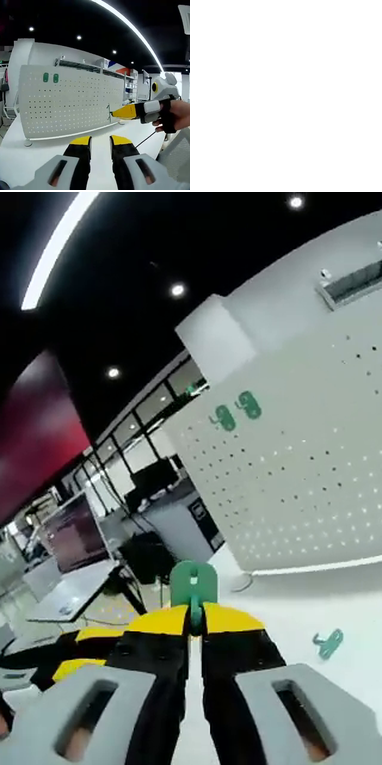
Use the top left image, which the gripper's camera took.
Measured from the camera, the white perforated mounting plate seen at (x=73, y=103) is 17 inches away.
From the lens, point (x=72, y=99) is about 17 inches away.
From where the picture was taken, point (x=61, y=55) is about 100 inches away.
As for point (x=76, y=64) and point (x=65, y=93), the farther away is point (x=76, y=64).
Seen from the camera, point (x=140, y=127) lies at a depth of 21 inches.
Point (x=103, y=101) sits 22 inches from the camera.
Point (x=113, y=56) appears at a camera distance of 154 inches.
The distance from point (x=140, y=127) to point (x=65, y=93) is 23 inches.
